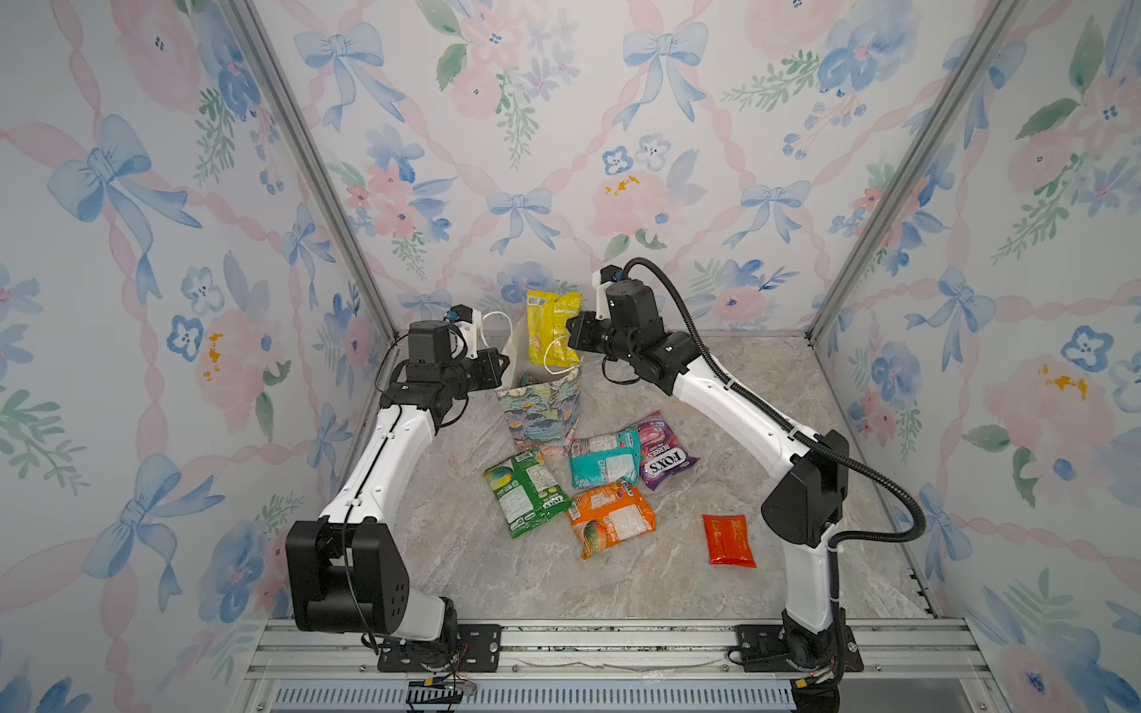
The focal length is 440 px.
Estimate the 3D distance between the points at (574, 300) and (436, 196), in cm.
42.6
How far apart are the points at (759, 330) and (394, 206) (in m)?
1.003
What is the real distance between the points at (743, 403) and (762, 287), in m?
0.717
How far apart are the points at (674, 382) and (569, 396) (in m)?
0.282
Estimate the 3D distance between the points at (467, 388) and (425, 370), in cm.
9.5
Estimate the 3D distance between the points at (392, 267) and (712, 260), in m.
0.796
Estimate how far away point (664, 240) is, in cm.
105.2
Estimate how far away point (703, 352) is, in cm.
57.7
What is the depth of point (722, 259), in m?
1.095
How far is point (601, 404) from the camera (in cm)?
108.8
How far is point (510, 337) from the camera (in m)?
0.847
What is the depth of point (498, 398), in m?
0.800
